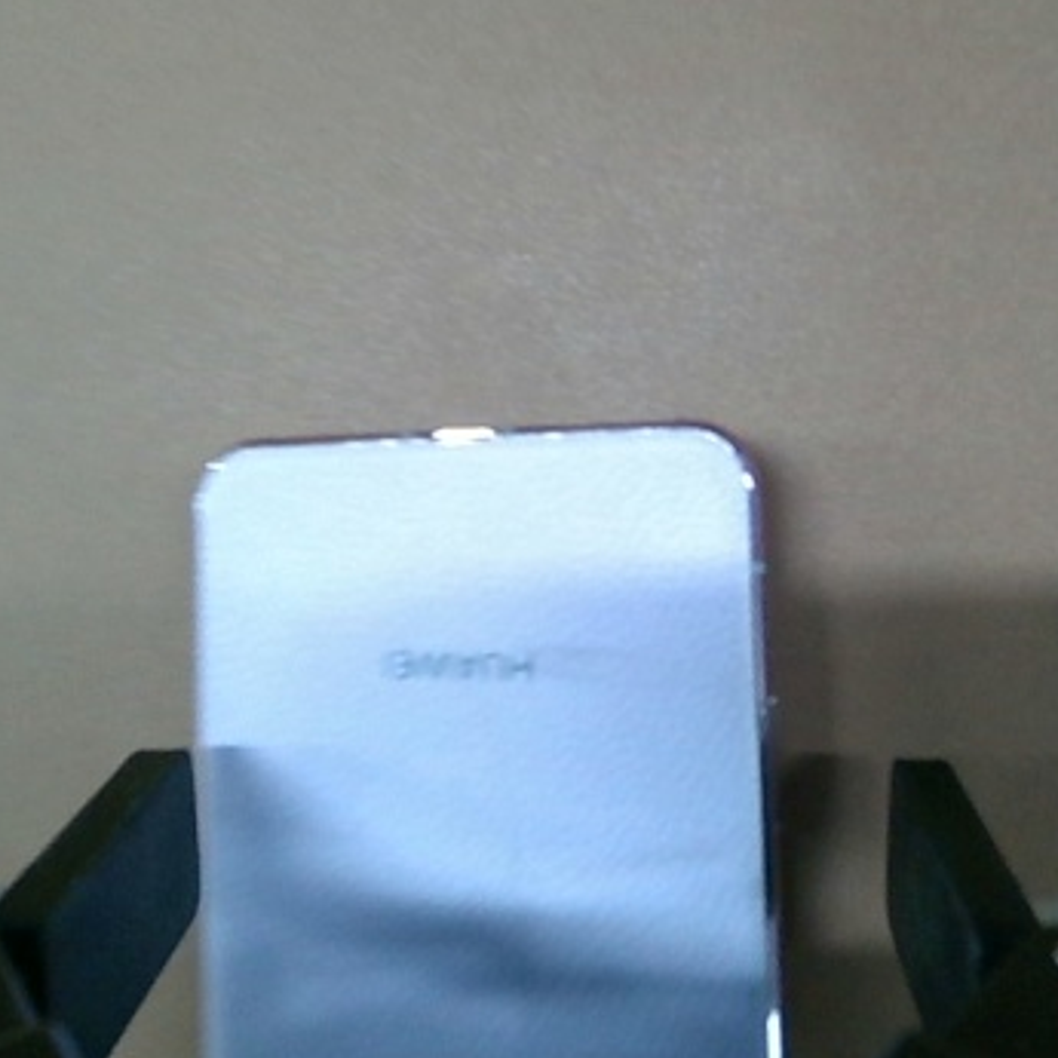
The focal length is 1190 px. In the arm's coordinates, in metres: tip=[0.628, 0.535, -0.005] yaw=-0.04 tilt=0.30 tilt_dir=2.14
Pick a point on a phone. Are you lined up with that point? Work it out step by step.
Phone: at (486, 691)
Going straight down, the gripper lands at: (555, 789)
Error right in the picture ≈ -0.004 m
Error up in the picture ≈ 0.017 m
Picture right, in the arm's axes = (cos(yaw), sin(yaw)) = (cos(-0.04), sin(-0.04)) = (0.999, -0.040)
Picture up, in the arm's axes = (-sin(yaw), cos(yaw)) = (0.040, 0.999)
Move = error right × picture right + error up × picture up = -0.004 × (0.999, -0.040) + 0.017 × (0.040, 0.999) = (-0.003, 0.017) m
Target = tip + move = (0.628, 0.535) + (-0.003, 0.017) = (0.625, 0.552) m
Length of the move = √((-0.003)² + 0.017²) = 0.017 m
Lined up (within 0.02 m)? 0.017 < 0.02, so yes
